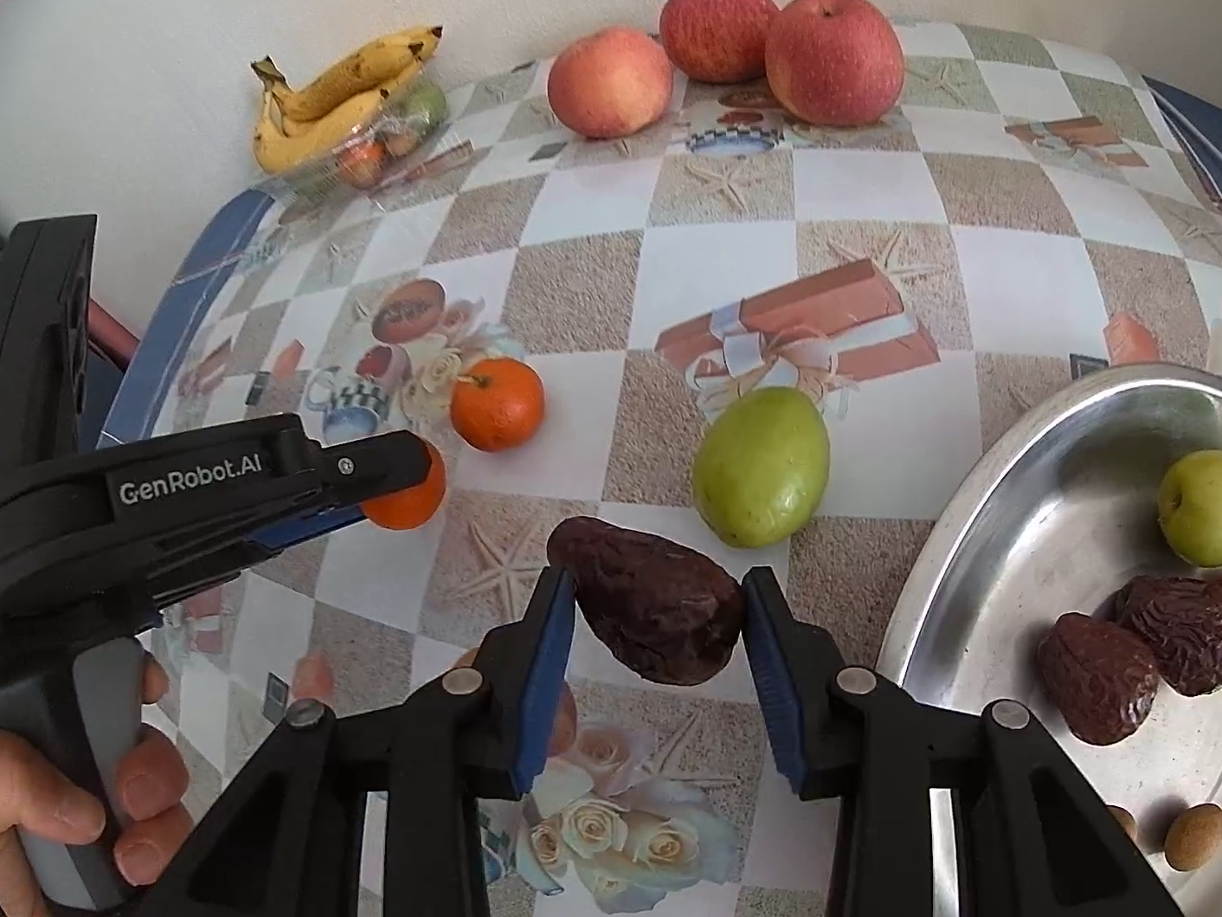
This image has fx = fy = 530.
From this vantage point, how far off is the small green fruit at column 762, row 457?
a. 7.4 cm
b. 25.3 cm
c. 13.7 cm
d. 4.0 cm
c
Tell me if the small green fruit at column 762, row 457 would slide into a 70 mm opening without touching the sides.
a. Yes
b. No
a
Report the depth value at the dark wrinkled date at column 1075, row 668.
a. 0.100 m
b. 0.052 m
a
